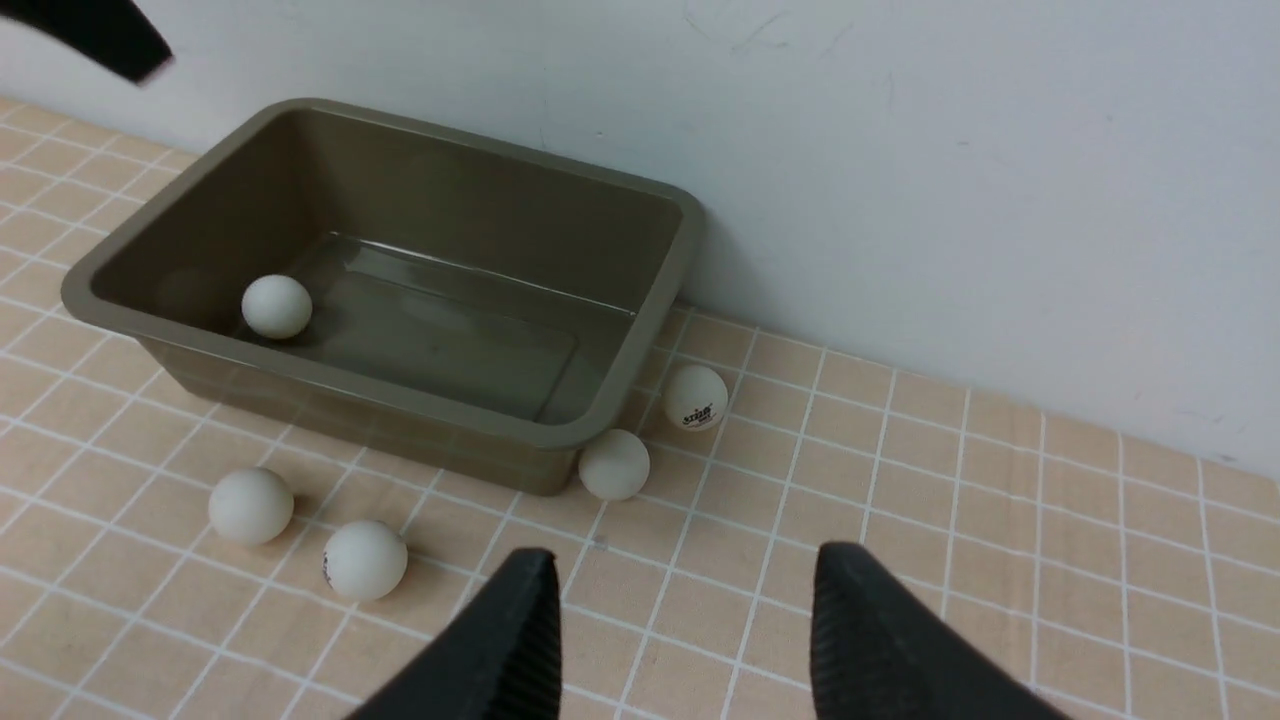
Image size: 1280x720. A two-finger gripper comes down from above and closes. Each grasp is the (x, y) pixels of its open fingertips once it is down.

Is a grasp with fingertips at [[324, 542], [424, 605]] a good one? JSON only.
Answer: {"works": true}

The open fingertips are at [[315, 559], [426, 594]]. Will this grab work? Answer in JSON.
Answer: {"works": true}

